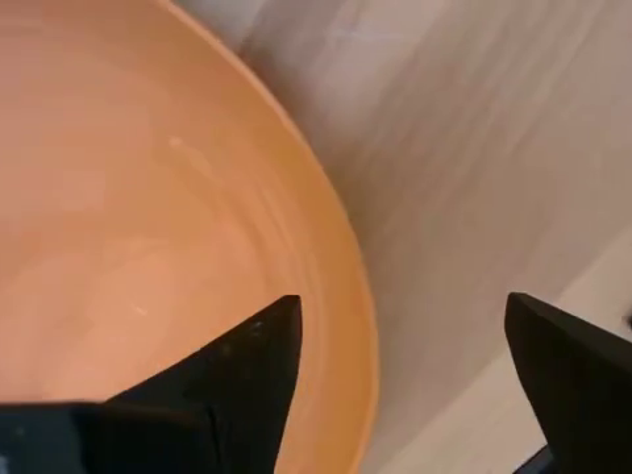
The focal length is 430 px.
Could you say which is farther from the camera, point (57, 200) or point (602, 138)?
point (57, 200)

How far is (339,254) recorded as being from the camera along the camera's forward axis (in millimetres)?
159

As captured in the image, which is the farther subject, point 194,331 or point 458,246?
point 194,331

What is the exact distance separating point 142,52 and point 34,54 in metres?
0.038

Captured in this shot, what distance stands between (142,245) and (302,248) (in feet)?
0.203

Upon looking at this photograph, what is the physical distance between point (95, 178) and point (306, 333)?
3.87 inches

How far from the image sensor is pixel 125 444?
4.4 centimetres

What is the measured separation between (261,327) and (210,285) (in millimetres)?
94

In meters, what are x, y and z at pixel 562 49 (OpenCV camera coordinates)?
(0.079, -0.060, 0.128)

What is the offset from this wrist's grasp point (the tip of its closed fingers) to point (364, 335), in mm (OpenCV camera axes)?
(-3, 18, 57)

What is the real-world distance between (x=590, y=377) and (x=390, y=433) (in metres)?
0.134

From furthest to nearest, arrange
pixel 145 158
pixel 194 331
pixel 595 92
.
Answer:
1. pixel 194 331
2. pixel 145 158
3. pixel 595 92

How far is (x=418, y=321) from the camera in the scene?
0.541 ft

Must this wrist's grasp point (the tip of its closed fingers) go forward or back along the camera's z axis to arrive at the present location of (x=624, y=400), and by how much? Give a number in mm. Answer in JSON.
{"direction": "back", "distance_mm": 49}

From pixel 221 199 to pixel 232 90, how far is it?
3.9 cm

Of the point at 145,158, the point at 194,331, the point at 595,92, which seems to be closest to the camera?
the point at 595,92

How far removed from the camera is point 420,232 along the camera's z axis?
0.504 ft

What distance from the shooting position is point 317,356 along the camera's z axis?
176 millimetres

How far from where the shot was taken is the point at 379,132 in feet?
0.475

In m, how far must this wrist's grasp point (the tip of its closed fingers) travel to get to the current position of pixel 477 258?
0.061

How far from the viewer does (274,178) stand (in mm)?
155

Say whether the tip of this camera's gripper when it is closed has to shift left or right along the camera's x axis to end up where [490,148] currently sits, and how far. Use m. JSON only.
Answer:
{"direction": "right", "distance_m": 0.038}

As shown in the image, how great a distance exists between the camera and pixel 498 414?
173 millimetres

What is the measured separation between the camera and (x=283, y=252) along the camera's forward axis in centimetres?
16.4

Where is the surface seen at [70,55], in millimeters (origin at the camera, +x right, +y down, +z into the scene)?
(-82, -61, 153)

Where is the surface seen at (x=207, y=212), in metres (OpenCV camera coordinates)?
(-0.040, -0.009, 0.163)

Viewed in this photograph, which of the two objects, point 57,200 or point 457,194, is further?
point 57,200
